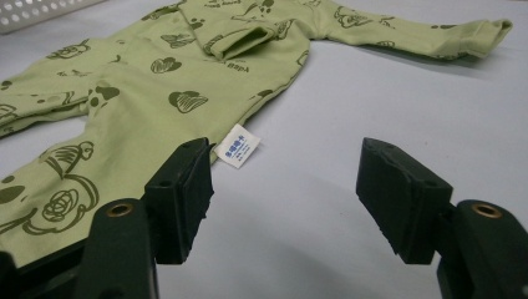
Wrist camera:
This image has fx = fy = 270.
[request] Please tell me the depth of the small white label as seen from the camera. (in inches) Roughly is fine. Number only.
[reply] 7
